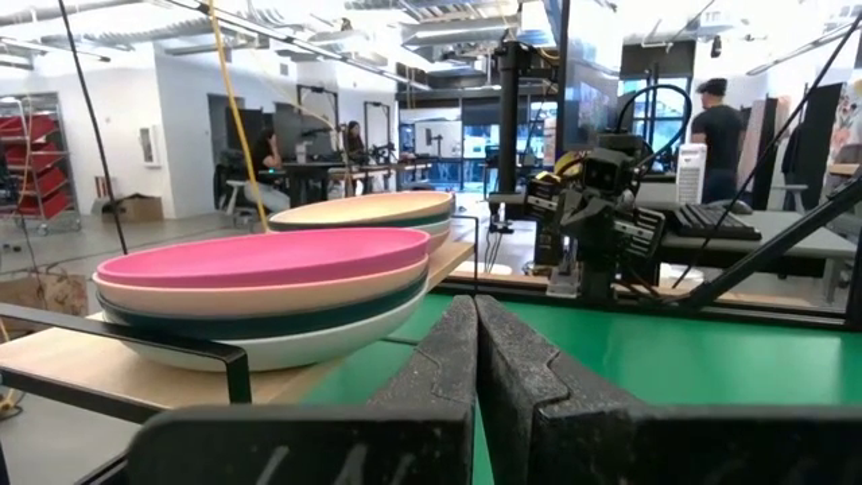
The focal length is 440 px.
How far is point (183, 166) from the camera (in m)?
5.876
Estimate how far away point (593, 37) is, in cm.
121.4
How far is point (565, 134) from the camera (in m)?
1.090
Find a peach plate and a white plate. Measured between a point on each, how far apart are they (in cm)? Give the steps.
Peach plate: pixel (286, 298), depth ≈ 21.5 cm
White plate: pixel (291, 350), depth ≈ 22.8 cm
Difference in the image plane ≈ 2.9 cm
Depth difference = 22.8 − 21.5 = 1.3 cm
Straight-line distance = √(difference in the image plane² + depth difference²) = √(2.9² + 1.3²) = 3.2 cm
